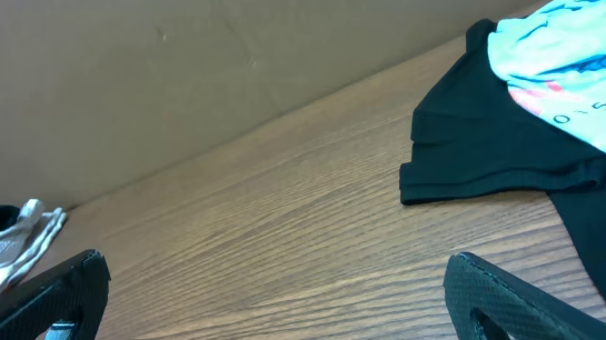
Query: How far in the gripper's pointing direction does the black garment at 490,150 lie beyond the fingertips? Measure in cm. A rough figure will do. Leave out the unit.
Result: 22
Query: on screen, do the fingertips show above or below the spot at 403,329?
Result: above
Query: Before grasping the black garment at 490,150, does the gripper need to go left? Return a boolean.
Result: false
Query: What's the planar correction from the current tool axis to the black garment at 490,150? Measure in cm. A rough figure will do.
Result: right 19, down 7
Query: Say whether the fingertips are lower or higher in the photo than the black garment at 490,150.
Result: lower
